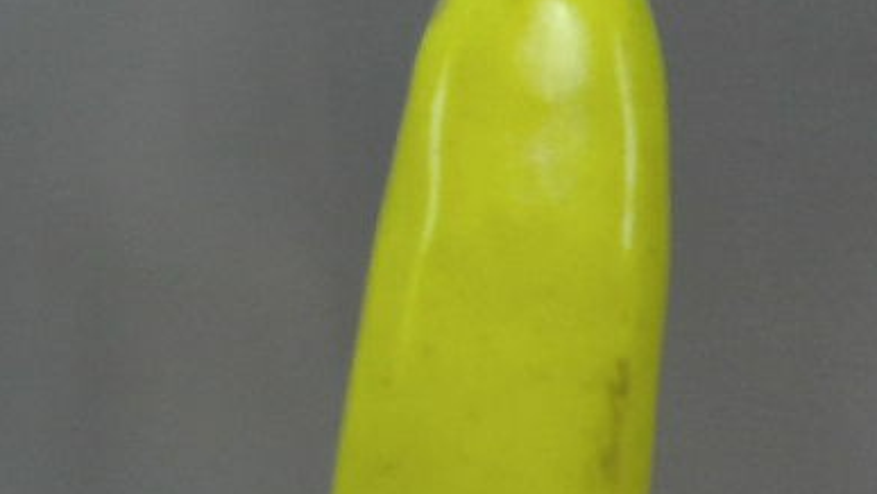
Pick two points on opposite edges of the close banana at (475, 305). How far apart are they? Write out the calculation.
True size: about 3.4 cm
Endpoints: (366, 296), (661, 322)
Size in pixels = sqrt((661 - 366)^2 + (322 - 296)^2) = 296 px
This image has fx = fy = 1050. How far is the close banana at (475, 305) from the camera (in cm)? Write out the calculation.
Depth = focal length * true size / size in pixels = 1050 * 3.4 / 296 = 12.1 cm
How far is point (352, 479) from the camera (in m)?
0.121
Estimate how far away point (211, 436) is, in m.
0.433
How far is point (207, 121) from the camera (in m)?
0.444
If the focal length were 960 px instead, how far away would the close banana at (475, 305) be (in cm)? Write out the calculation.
Depth = focal length * true size / size in pixels = 960 * 3.4 / 296 = 11.0 cm
